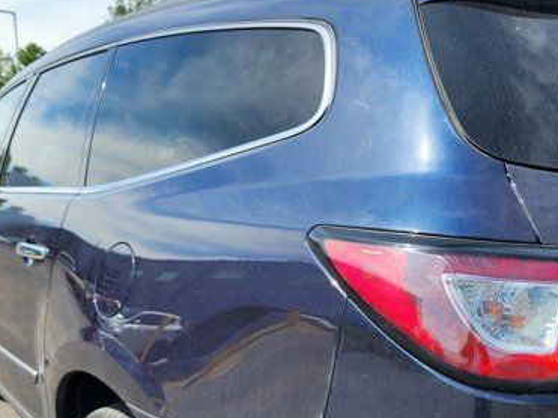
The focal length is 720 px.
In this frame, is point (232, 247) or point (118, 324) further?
point (118, 324)

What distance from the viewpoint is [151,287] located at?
5.83 ft

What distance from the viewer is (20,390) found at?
9.18ft

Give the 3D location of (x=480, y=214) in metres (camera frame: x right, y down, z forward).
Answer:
(0.34, 0.01, 1.24)

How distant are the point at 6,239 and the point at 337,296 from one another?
185 cm

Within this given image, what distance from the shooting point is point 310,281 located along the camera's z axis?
1.36 metres

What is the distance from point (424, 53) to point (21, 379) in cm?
204

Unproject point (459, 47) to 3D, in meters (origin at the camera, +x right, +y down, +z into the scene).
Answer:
(0.35, -0.32, 1.45)

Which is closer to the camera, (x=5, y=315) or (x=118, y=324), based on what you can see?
(x=118, y=324)

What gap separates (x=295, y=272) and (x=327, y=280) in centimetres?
9

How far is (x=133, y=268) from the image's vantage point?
1870 mm

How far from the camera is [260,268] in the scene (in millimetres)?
1474

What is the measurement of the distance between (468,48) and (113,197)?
1113 mm

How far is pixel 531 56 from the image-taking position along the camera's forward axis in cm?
148

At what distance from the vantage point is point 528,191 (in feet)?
4.17

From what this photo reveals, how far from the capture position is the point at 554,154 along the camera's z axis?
4.45ft

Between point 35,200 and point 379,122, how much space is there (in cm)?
163

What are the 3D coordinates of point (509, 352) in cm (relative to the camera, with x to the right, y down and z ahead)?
(38, 23, 117)

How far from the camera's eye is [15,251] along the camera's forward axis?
8.64 ft

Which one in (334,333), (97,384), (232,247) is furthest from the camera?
(97,384)

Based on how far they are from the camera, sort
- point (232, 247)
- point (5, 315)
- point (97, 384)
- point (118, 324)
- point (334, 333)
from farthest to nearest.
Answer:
1. point (5, 315)
2. point (97, 384)
3. point (118, 324)
4. point (232, 247)
5. point (334, 333)

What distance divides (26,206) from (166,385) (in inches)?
49.8
